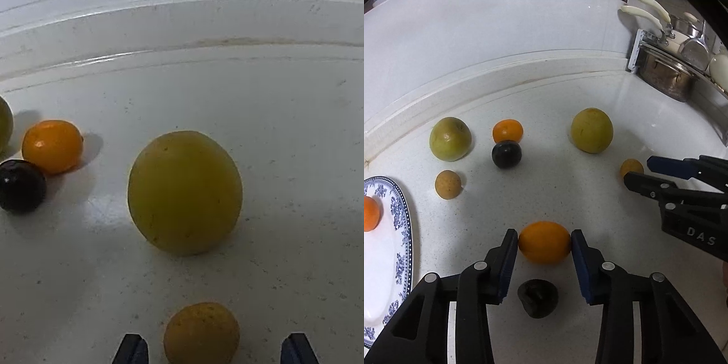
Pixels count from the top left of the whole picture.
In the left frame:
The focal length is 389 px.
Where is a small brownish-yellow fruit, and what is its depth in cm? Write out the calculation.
Pixel: (201, 339)
Opposite edges: (171, 317), (231, 362)
Apparent span = √((231 - 171)² + (362 - 317)²) = 75 px
Real span ≈ 2.5 cm
Depth = focal length × real span / apparent span = 389 × 2.5 / 75 = 13.0 cm
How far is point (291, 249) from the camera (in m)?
0.170
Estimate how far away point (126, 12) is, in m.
0.270
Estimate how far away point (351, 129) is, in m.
0.223
